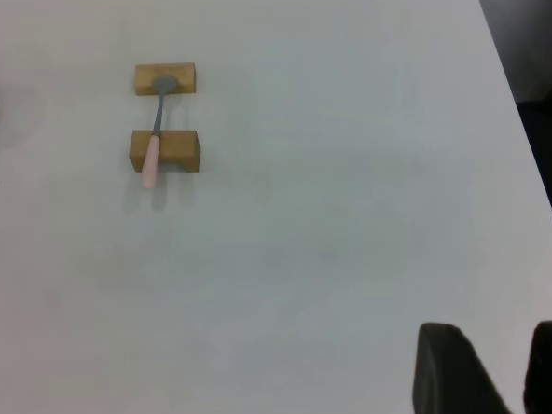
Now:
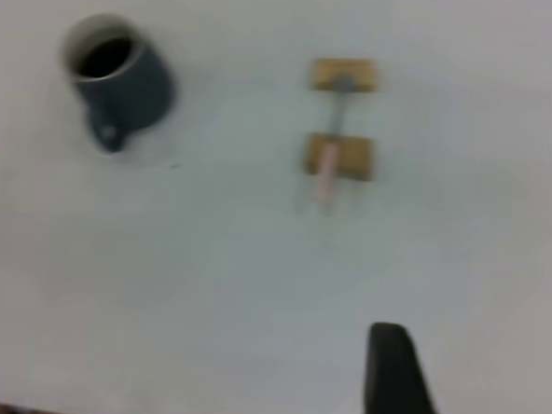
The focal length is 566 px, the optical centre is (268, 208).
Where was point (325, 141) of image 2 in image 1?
[150, 135]
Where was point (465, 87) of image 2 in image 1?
[274, 80]
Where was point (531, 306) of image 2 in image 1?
[352, 256]
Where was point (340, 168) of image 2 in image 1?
[164, 157]
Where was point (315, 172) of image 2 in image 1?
[142, 167]
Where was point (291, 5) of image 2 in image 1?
[105, 23]
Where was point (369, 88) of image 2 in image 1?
[189, 88]
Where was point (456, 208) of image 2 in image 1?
[278, 183]
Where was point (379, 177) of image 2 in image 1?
[207, 166]
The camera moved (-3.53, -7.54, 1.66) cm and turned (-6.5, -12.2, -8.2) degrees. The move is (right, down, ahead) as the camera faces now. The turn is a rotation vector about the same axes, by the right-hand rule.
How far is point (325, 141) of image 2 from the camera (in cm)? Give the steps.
In image 1: (150, 135)
Lens distortion: small
Without the rotation = (150, 135) rotated by (6.5, 12.2, 8.2) degrees = (287, 63)
Parallax in y = 63 - 141 = -78 px
Pixels from centre = 63 - 208 = -145 px
Depth = (focal length * move down - pixels from centre * move ahead) / parallax = (566 * (-7.54) - (-145) * 1.66) / (-78) = (-4267.64 - (-240.7)) / (-78) = -4026.94 / (-78) = 51.6 cm
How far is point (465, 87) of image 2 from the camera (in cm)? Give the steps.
In image 1: (274, 80)
Lens distortion: small
Without the rotation = (274, 80) rotated by (6.5, 12.2, 8.2) degrees = (423, 17)
Parallax in y = 17 - 87 = -70 px
Pixels from centre = 17 - 208 = -191 px
Depth = (focal length * move down - pixels from centre * move ahead) / parallax = (566 * (-7.54) - (-191) * 1.66) / (-70) = (-4267.64 - (-317.06)) / (-70) = -3950.58 / (-70) = 56.4 cm
